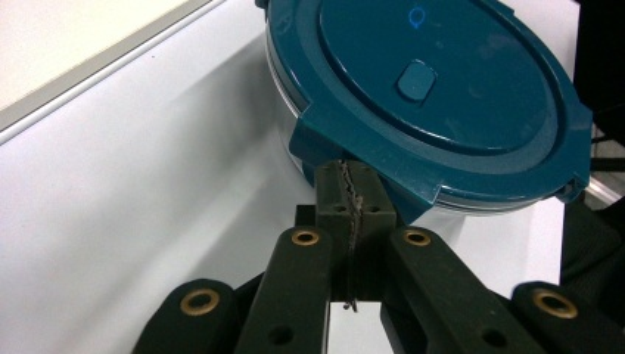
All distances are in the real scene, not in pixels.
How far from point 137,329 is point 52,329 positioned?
0.092 ft

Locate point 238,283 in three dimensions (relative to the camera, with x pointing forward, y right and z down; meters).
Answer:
(0.137, -0.032, 0.046)

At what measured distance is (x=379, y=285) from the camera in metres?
0.08

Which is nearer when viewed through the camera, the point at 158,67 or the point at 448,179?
the point at 448,179

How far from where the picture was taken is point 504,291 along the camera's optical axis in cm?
16.8

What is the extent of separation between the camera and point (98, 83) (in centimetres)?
16.6

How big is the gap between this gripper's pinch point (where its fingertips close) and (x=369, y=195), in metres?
0.04

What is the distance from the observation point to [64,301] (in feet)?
0.39

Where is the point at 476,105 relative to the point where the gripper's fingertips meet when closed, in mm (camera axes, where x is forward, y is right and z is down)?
(4, 51, -34)

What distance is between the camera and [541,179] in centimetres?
10.5

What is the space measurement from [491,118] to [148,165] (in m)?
0.15

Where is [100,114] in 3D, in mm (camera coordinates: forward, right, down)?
(159, -106, -31)

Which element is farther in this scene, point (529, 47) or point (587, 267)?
point (587, 267)

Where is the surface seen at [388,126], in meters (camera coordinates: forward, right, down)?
(0.103, 0.024, -0.016)

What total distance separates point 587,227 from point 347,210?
29.6cm

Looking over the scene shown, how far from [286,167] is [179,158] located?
2.13 inches

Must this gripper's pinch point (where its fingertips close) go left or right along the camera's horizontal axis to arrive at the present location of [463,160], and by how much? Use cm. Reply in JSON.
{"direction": "right", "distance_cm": 3.9}

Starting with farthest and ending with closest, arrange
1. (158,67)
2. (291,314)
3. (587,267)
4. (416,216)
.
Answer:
1. (587,267)
2. (158,67)
3. (416,216)
4. (291,314)

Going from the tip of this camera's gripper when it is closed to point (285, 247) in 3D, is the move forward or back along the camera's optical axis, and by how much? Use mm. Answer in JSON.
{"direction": "back", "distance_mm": 48}

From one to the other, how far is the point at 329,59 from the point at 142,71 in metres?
0.12

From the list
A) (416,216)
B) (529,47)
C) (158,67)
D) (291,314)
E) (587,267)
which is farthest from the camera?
(587,267)

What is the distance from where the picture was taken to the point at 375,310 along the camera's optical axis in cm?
14.2

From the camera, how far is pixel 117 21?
177mm

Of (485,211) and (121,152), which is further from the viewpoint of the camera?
(121,152)

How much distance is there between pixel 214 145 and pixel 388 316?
4.90 inches

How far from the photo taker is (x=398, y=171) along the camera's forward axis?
0.308 feet

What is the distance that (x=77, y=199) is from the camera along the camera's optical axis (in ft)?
0.45
